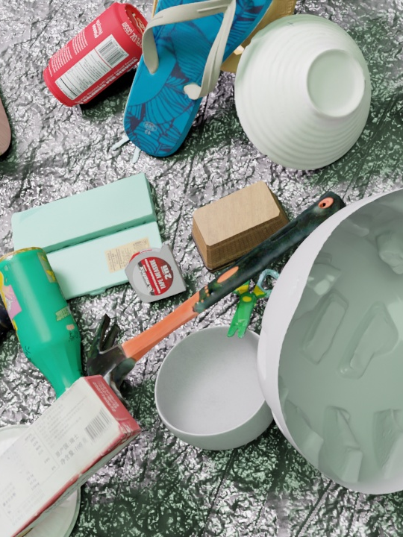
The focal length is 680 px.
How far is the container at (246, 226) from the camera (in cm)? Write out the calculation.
Edges: (197, 246), (280, 203)
Physical size across the view ≈ 10.9 cm
Size in pixels = √((280 - 197)² + (246 - 203)²) = 93 px
Depth = focal length × physical size / size in pixels = 680 × 10.9 / 93 = 79.7 cm
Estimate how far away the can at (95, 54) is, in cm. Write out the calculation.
Edges: (52, 95), (144, 17)
Physical size across the view ≈ 15.6 cm
Size in pixels = √((144 - 52)² + (95 - 17)²) = 121 px
Depth = focal length × physical size / size in pixels = 680 × 15.6 / 121 = 87.7 cm
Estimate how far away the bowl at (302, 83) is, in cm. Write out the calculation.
Edges: (302, 14), (302, 170)
Physical size across the view ≈ 17.4 cm
Size in pixels = 170 - 14 = 156 px
Depth = focal length × physical size / size in pixels = 680 × 17.4 / 156 = 75.8 cm
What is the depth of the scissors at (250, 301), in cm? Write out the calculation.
Edges: (270, 268), (227, 336)
Physical size across the view ≈ 8.8 cm
Size in pixels = √((270 - 227)² + (336 - 268)²) = 80 px
Depth = focal length × physical size / size in pixels = 680 × 8.8 / 80 = 74.8 cm
